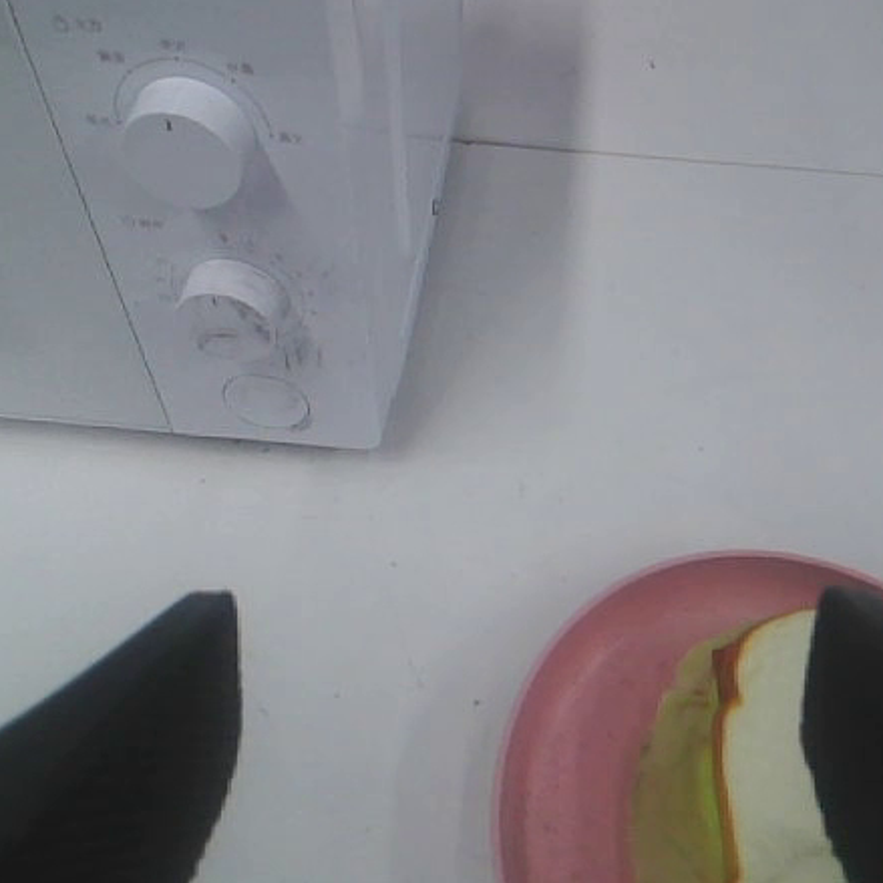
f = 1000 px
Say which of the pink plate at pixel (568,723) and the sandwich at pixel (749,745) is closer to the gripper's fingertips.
sandwich

